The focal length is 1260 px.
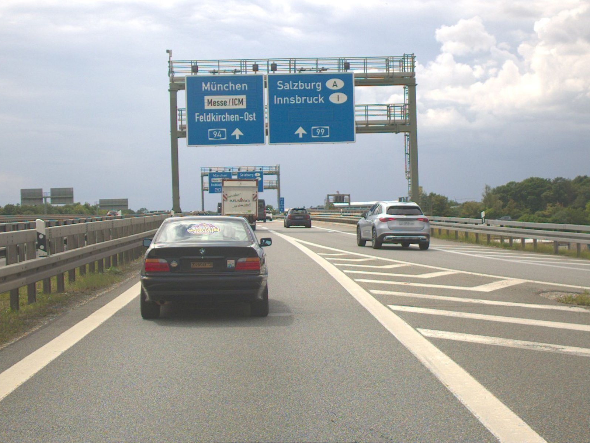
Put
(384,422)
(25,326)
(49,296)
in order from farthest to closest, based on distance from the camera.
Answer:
(49,296)
(25,326)
(384,422)

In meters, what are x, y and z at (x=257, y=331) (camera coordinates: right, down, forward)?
(-0.45, 1.31, 15.26)

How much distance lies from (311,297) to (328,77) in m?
56.7

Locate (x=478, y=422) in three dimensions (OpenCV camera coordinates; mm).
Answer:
(1285, 1404, 8894)

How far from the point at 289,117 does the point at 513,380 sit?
6586 cm

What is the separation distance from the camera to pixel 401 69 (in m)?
78.5

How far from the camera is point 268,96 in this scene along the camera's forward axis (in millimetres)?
76230

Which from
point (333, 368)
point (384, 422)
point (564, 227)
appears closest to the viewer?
point (384, 422)

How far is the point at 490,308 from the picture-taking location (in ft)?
60.3

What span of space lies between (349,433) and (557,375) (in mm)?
3219

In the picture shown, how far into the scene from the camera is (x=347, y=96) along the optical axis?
7652 centimetres

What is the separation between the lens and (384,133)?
253ft

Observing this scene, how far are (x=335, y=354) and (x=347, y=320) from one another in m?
3.72

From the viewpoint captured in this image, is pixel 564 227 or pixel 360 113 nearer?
pixel 564 227

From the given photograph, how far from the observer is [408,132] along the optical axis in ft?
253

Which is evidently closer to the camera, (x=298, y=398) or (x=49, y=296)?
(x=298, y=398)

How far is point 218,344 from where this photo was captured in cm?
1398

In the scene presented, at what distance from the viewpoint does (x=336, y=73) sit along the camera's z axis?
76.5 m

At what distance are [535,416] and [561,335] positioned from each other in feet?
18.5

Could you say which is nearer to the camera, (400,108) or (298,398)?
(298,398)

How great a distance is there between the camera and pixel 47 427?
8.82 meters

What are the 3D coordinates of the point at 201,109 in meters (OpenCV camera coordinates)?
(-5.64, -6.71, 75.99)

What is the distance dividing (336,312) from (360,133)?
194 ft
